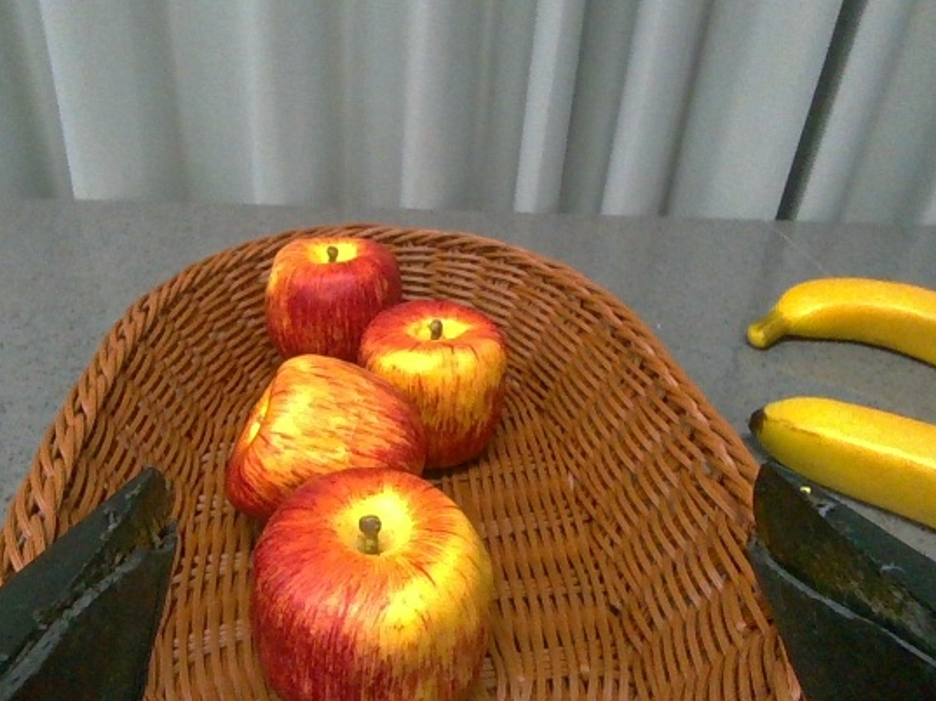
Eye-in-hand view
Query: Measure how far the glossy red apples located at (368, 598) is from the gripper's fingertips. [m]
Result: Around 0.088 m, I'd say.
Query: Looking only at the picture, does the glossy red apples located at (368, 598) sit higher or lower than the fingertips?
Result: In the picture, the glossy red apples located at (368, 598) appears lower than the fingertips.
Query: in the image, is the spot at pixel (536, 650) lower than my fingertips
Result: Yes.
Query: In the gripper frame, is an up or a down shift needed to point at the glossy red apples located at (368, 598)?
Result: Move down.
